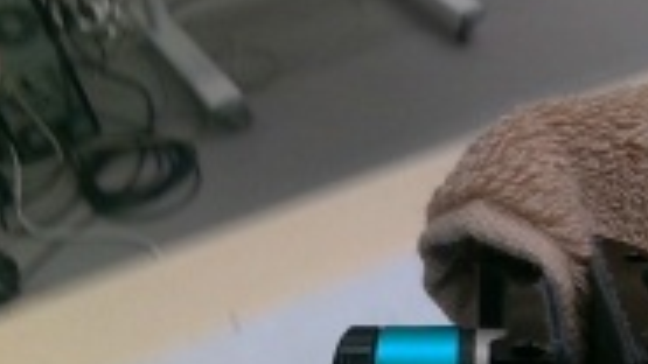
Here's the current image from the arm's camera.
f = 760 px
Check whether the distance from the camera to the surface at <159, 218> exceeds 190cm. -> nope
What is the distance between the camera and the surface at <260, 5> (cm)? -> Roughly 195.5cm.
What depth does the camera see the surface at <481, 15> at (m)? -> I'd say 1.739m.
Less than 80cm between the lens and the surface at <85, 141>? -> nope
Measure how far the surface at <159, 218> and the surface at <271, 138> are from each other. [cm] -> Around 26.9cm, point to point.
